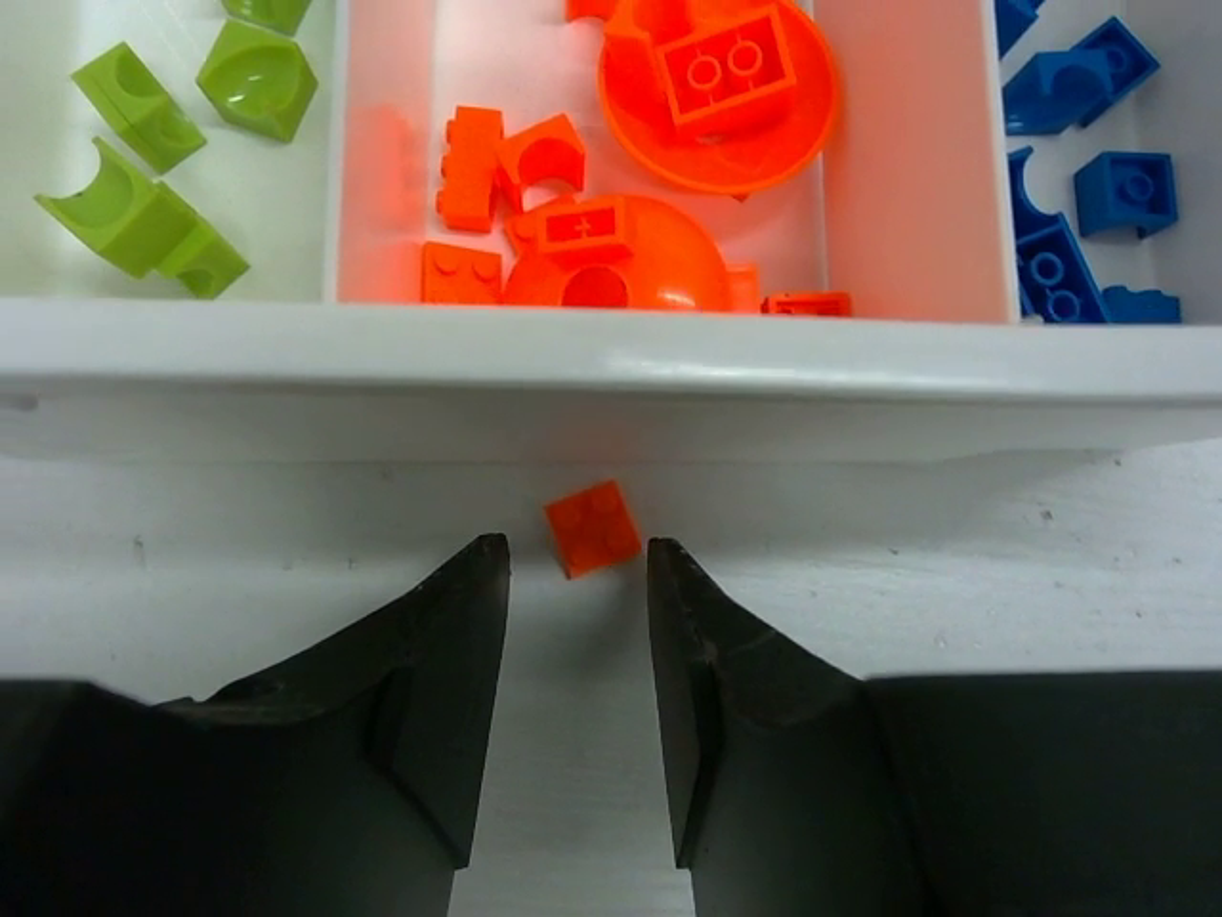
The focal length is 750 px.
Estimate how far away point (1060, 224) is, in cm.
14.3
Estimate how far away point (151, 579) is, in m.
0.149
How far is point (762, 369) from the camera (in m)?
0.065
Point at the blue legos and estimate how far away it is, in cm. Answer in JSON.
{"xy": [1085, 188], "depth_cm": 16.4}
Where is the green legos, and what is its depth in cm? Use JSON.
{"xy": [144, 182], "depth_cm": 12.8}
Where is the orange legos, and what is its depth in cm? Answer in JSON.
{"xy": [631, 213], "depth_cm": 13.3}
